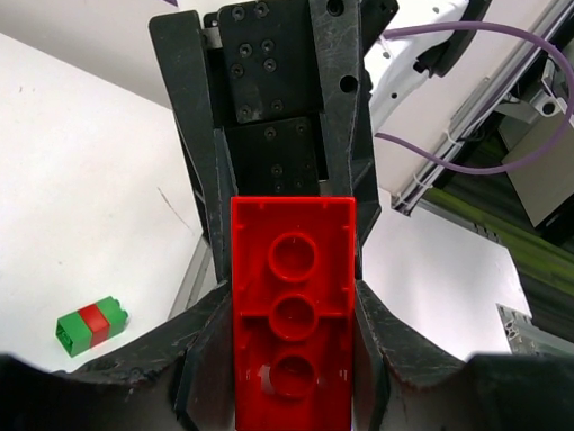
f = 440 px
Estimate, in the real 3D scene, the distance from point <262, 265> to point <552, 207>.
387.3cm
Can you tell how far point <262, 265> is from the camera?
12.2cm
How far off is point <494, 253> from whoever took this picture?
97.7cm
